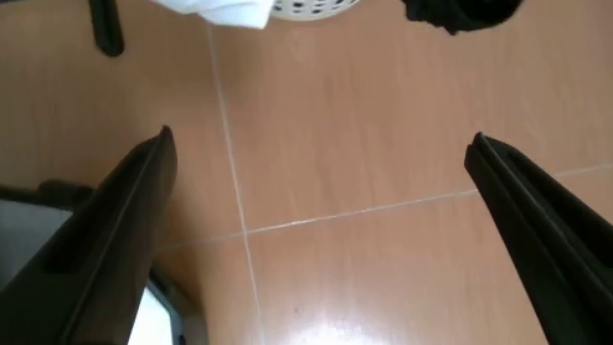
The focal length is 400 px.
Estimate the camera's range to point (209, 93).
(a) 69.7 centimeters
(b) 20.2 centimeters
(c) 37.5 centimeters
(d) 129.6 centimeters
a
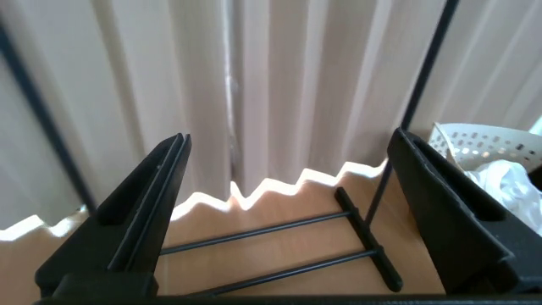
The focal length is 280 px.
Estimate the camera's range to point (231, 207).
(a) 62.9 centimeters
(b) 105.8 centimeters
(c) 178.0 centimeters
b
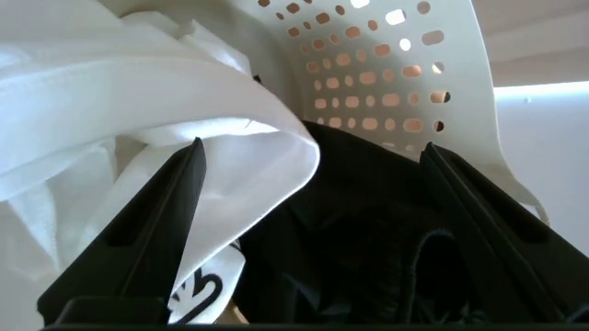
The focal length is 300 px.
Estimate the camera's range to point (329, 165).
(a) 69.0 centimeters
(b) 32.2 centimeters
b
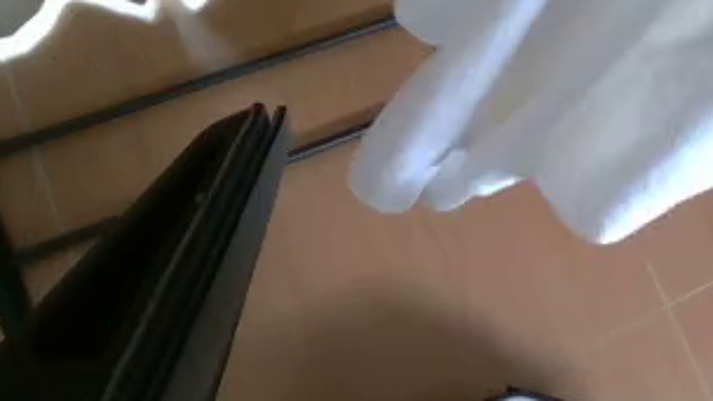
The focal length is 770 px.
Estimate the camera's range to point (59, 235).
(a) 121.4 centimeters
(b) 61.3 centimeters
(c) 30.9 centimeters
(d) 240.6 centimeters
a
